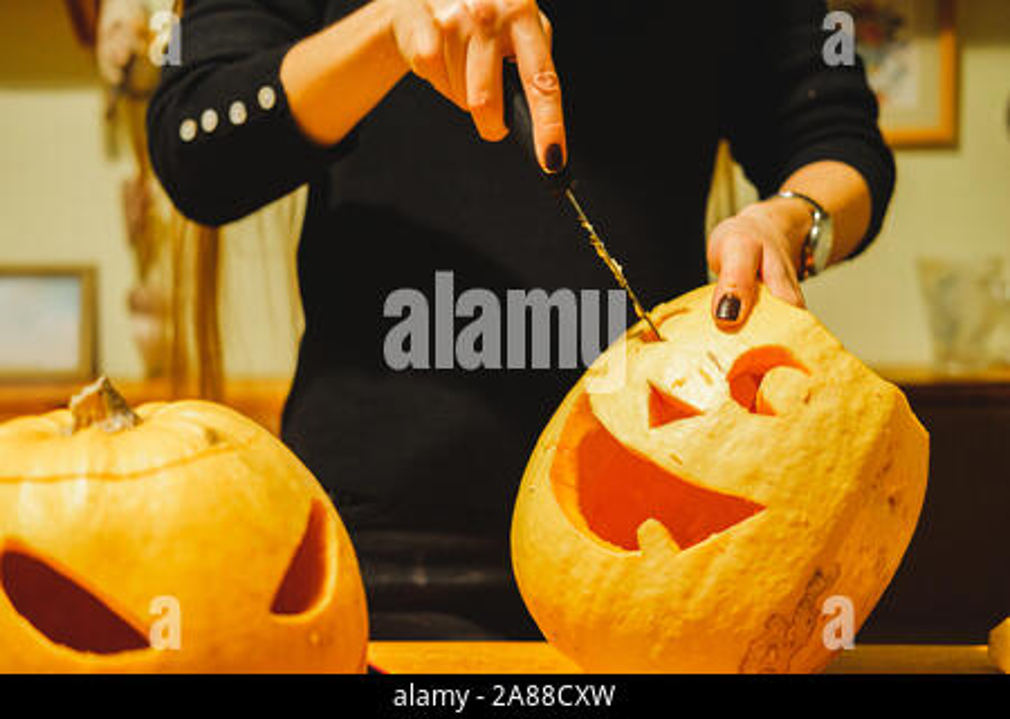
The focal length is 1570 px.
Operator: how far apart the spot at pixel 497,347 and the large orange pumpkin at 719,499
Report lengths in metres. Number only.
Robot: 0.389
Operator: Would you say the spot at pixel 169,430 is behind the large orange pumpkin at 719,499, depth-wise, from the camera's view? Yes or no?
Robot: No.
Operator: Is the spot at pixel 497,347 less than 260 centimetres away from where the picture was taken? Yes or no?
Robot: Yes.
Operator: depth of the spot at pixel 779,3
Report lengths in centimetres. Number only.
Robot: 137.6
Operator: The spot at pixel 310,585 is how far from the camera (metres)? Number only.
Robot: 0.855
